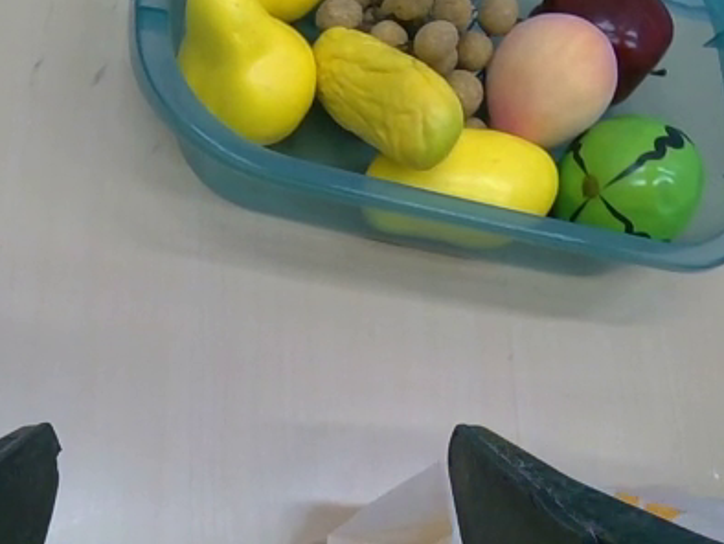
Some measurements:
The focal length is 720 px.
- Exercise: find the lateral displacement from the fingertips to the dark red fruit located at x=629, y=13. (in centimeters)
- 21.3cm right
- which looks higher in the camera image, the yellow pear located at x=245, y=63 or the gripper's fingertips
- The yellow pear located at x=245, y=63
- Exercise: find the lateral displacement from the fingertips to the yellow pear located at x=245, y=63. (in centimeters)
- 1.1cm left
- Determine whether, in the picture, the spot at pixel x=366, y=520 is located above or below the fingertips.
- Below
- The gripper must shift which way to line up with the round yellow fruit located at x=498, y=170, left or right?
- Right
